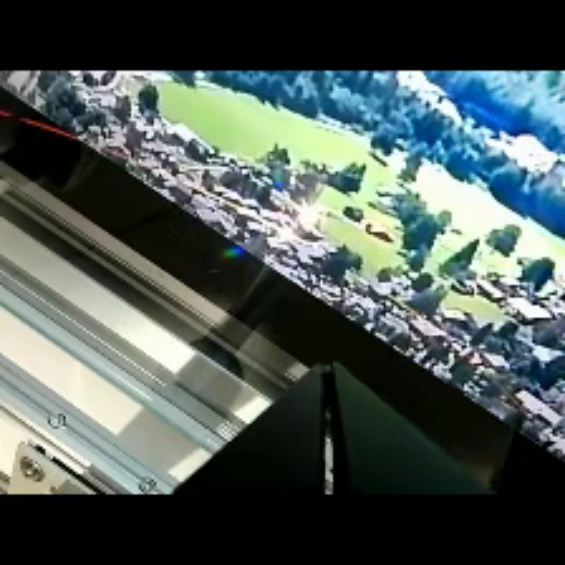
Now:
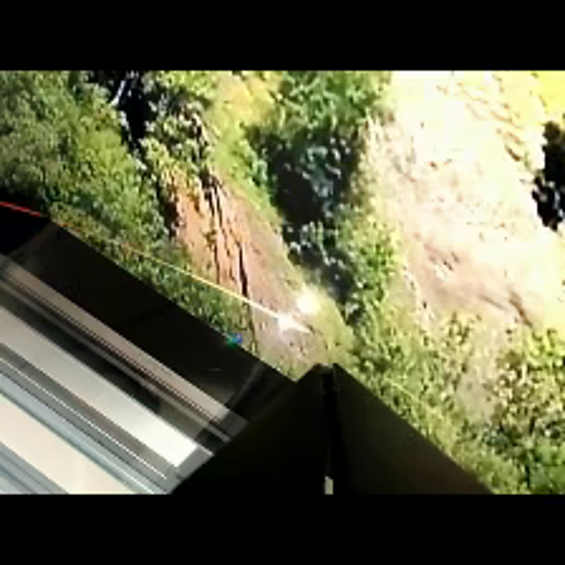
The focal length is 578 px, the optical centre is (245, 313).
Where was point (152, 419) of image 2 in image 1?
[150, 326]
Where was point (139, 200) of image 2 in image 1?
moved
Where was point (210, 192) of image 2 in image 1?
moved
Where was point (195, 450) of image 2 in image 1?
[194, 356]
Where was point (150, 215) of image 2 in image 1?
moved
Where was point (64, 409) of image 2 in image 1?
[60, 316]
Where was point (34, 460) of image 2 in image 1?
[29, 367]
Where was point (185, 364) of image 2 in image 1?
[186, 270]
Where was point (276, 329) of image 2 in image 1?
[281, 233]
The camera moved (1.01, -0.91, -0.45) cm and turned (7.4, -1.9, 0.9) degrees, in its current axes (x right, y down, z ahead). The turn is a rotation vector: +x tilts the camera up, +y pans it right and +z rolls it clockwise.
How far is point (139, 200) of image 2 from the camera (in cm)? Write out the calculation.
Same point in image 1: it moved, so can't triangulate
Depth by eye ≈ 25.2 cm
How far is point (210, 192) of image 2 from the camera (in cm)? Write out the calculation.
Same point in image 1: it moved, so can't triangulate
Depth by eye ≈ 24.0 cm
